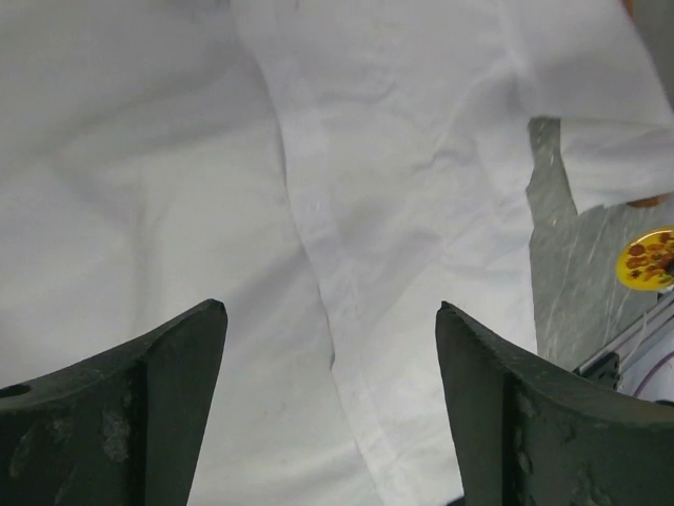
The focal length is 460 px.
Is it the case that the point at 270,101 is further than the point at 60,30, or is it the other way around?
the point at 270,101

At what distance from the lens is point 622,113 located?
1.476 feet

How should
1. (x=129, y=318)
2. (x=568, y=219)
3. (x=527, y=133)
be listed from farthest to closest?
(x=568, y=219)
(x=527, y=133)
(x=129, y=318)

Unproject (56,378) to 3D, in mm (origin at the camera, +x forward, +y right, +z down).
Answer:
(86, -53, 24)

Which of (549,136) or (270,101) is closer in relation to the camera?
(270,101)

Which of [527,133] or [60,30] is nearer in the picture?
[60,30]

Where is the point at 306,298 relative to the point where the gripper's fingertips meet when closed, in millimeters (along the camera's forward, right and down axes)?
(163, -18, 13)

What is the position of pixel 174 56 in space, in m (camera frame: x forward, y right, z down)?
(0.247, -0.088, -0.106)

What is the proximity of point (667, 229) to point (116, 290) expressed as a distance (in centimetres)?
29.9

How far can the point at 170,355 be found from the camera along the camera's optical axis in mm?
103

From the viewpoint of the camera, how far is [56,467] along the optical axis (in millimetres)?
64

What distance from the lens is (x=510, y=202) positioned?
0.414 metres

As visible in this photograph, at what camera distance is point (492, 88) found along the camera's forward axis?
38.1 cm

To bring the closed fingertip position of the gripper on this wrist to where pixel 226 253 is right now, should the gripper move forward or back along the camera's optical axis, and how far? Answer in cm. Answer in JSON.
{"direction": "forward", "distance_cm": 13.6}

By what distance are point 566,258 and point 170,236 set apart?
42.7cm

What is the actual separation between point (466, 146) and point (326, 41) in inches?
5.89

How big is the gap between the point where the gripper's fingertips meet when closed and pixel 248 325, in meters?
0.158

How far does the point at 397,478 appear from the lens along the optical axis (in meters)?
0.394

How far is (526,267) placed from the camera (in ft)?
1.500

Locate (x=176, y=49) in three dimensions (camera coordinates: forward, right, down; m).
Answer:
(0.247, -0.087, -0.110)

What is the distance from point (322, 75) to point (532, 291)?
0.318 m

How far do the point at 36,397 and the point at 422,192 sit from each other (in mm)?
303

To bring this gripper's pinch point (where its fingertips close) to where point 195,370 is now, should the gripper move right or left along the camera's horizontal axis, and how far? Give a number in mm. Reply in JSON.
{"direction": "left", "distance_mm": 35}

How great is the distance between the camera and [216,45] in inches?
10.14

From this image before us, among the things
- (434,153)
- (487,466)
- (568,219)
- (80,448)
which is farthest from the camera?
(568,219)

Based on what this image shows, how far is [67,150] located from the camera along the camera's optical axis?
0.230m

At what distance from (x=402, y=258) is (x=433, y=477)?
0.214m
